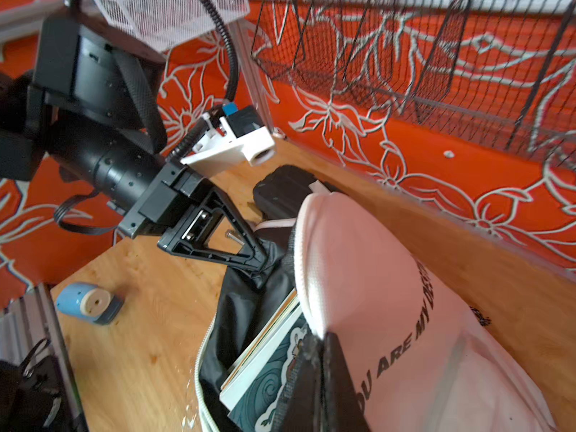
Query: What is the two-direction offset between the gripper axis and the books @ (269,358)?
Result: left: 1.7 in / down: 3.7 in
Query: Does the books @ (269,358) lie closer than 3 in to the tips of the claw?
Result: no
